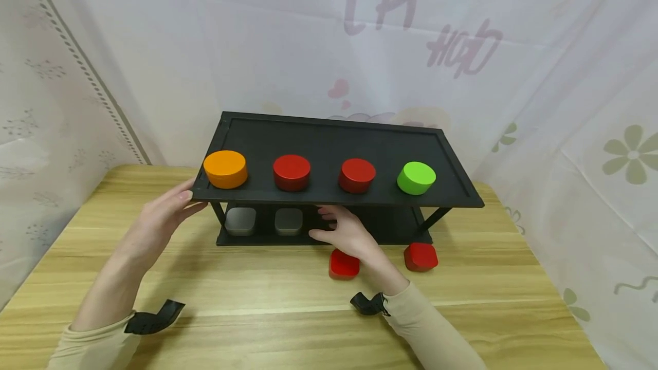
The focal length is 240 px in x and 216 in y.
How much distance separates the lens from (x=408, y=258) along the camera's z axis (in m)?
0.498

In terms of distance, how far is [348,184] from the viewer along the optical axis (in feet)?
1.263

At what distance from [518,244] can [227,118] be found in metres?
0.737

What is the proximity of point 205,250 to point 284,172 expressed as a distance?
26.4cm

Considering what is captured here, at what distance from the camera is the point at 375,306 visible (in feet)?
1.271

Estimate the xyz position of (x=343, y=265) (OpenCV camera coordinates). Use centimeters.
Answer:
(1.3, 16.4, 43.9)

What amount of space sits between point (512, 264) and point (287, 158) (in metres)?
0.574

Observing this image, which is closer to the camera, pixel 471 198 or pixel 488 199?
pixel 471 198

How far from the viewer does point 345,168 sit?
361 millimetres

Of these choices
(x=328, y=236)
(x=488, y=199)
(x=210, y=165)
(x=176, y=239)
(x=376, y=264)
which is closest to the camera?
(x=210, y=165)

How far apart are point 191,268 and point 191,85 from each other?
36.4 cm

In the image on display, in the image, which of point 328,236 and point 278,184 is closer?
point 278,184

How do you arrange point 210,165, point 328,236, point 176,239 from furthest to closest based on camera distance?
point 176,239 → point 328,236 → point 210,165

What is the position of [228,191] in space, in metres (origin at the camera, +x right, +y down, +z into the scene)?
(-0.158, 0.011, 0.351)

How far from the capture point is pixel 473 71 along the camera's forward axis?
0.461m

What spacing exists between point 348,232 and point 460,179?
0.237 meters

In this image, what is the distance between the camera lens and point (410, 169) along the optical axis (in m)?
0.387

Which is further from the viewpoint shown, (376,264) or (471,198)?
(471,198)

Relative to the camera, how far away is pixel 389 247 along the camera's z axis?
57.1 centimetres

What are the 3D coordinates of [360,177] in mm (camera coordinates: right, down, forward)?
(36, -13, 356)

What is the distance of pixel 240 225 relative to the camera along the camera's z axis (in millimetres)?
468

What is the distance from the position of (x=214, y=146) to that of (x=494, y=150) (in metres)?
0.654

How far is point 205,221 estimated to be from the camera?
1.638 feet
